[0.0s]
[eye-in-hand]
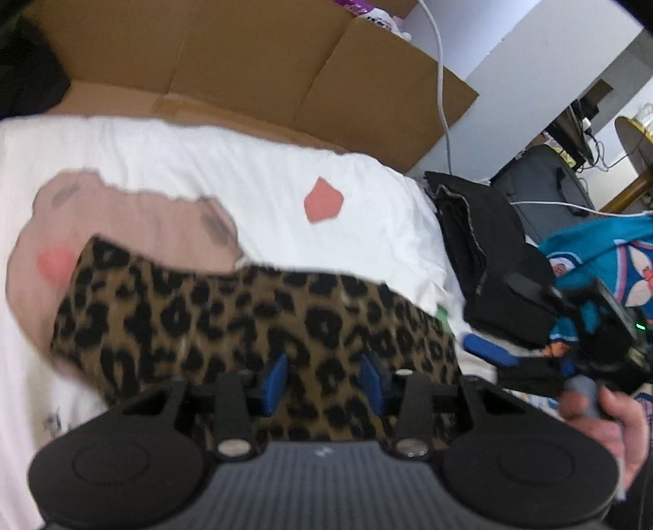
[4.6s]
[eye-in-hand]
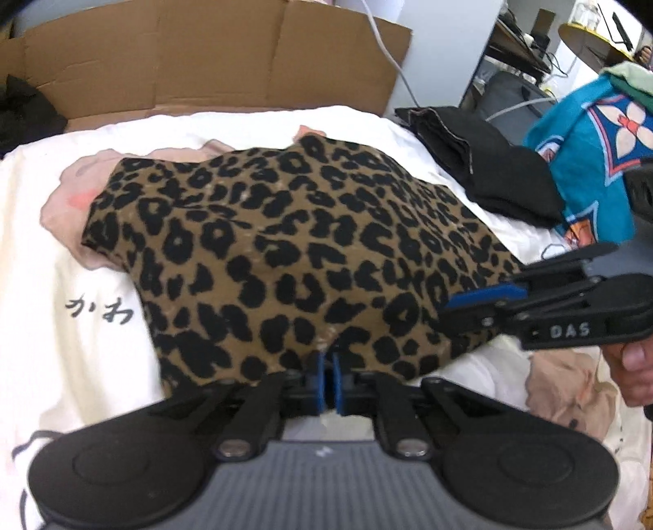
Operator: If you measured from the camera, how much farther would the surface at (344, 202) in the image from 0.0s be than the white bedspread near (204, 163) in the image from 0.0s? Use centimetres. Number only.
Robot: 7.9
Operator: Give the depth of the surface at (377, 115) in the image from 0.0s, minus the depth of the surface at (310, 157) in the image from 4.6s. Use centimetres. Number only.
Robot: 19.1
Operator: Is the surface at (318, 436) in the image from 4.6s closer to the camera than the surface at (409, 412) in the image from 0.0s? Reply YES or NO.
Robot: NO
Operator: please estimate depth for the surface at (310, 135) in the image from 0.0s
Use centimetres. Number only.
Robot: 44.1
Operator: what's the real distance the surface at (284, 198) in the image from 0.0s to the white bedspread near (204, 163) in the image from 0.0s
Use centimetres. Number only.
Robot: 9.4
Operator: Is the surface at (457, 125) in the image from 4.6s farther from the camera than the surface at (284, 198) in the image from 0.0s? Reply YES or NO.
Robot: YES
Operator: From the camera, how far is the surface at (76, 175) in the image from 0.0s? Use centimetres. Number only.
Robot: 19.8
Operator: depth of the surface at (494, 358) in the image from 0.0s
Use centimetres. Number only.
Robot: 22.4
